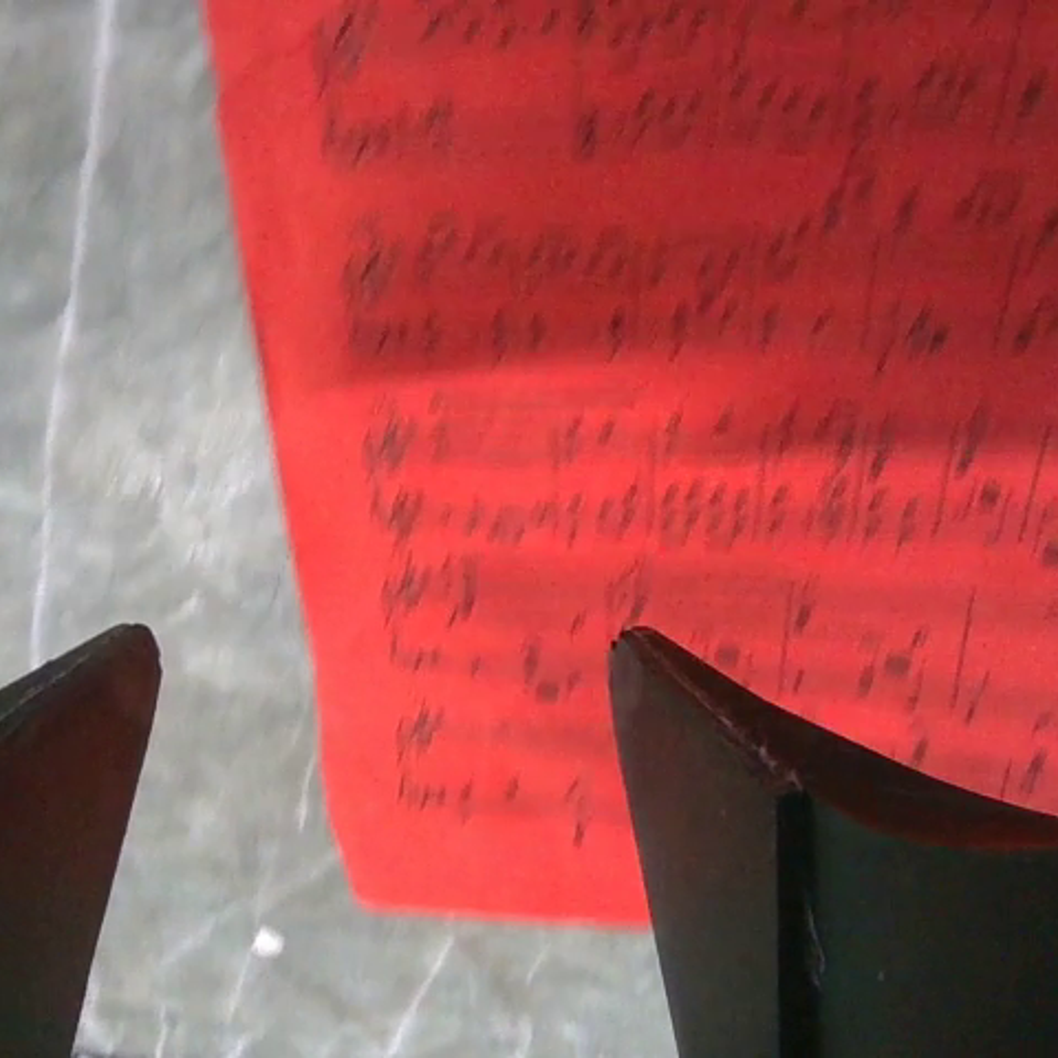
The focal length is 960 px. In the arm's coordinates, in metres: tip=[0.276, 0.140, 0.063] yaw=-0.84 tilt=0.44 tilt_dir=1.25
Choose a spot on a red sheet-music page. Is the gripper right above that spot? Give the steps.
Red sheet-music page: at (794, 307)
Spot straight below the gripper: (452, 494)
Error right in the picture ≈ 0.059 m
Error up in the picture ≈ 0.042 m
Picture right, in the arm's axes = (cos(yaw), sin(yaw)) = (cos(-0.84), sin(-0.84)) = (0.667, -0.745)
Picture up, in the arm's axes = (-sin(yaw), cos(yaw)) = (0.745, 0.667)
Move = error right * picture right + error up * picture up = 0.059 * (0.667, -0.745) + 0.042 * (0.745, 0.667) = (0.071, -0.016) m
New position = tip + move = (0.276, 0.140) + (0.071, -0.016) = (0.347, 0.124) m
Distance to move = sqrt(0.071^2 + (-0.016)^2) = 0.073 m
Lined up (within 0.02 m)? 0.073 >= 0.02, so no
